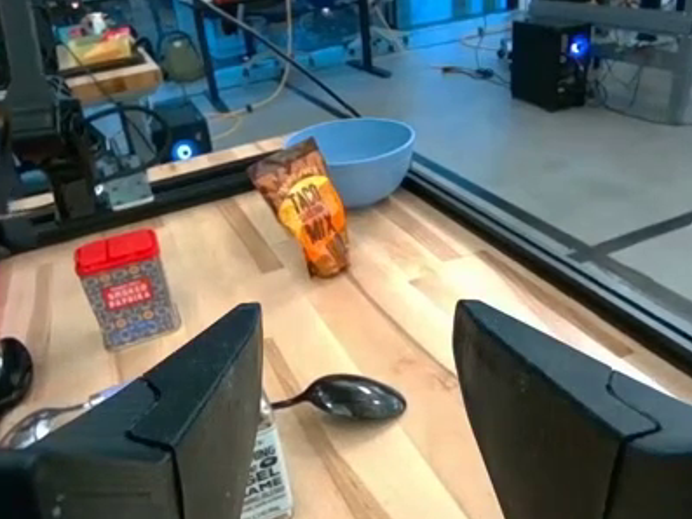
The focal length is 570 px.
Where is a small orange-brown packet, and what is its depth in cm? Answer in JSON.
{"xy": [290, 178], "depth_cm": 51.0}
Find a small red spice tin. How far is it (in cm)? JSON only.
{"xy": [119, 267], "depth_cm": 44.4}
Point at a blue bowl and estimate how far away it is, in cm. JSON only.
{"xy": [363, 143], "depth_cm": 70.3}
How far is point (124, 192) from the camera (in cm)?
71.0
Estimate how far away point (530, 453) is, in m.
0.082
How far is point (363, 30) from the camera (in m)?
4.787
